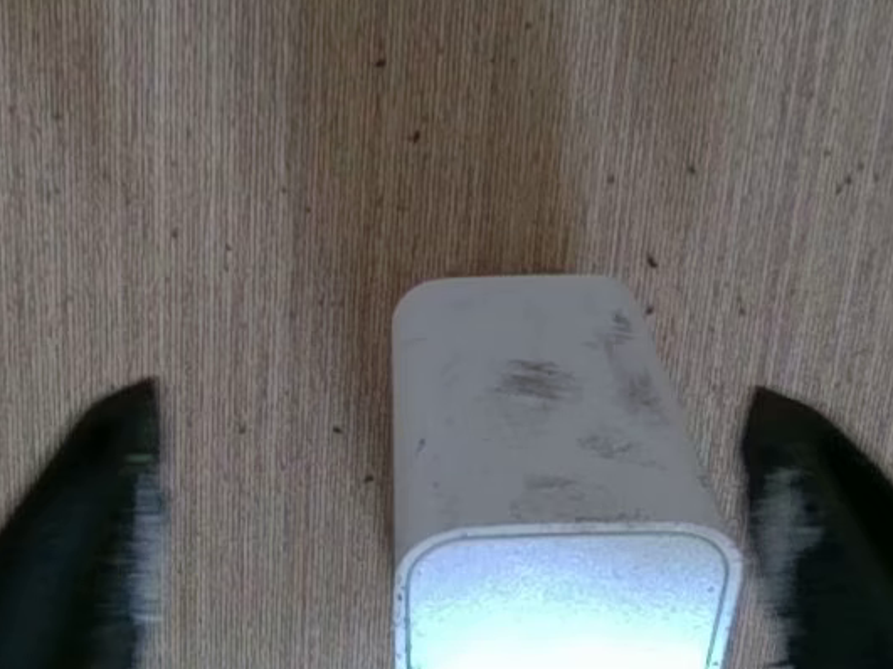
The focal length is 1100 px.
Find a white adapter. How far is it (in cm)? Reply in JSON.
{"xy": [565, 555], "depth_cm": 8.0}
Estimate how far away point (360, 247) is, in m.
0.137
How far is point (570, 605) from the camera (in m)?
0.082
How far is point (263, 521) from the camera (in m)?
0.149
